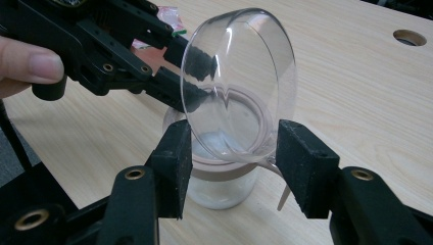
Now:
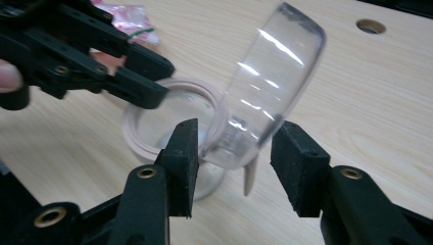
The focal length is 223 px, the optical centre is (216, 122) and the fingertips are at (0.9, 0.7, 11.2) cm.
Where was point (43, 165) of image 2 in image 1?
[74, 161]
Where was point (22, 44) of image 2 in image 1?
[74, 37]
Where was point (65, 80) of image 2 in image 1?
[110, 78]
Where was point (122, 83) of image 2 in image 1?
[163, 84]
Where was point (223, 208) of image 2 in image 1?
[252, 219]
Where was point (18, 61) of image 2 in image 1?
[67, 54]
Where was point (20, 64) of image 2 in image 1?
[68, 57]
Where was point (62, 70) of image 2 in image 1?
[109, 69]
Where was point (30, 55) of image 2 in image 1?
[79, 49]
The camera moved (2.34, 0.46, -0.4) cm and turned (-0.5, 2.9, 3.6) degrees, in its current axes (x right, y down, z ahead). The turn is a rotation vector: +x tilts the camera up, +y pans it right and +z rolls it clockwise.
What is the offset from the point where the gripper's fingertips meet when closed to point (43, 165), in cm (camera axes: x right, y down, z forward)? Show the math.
In image 1: (74, 161)
Lens distortion: small
Corrected for the turn = (74, 161) rotated by (0.5, -2.9, -3.6) degrees = (61, 170)
Shift in x = 61 − 43 = 18 px
Pixels from centre = 61 − 216 = -155 px
Depth = (focal length × move right − pixels from centre × move ahead) ÷ shift = (223 × 2.34 − (-155) × (-0.4)) ÷ 18 = (521.82 − 62) ÷ 18 = 459.82 ÷ 18 = 25.5 cm
Right of the camera ≈ -20.0 cm
Down from the camera ≈ 5.1 cm
Offset = (right, down, depth) − fingertips = (-20.0, 5.1, 25.5) − (0.9, 0.7, 11.2) = (-20.9, 4.4, 14.3) cm
Between the fingers? no
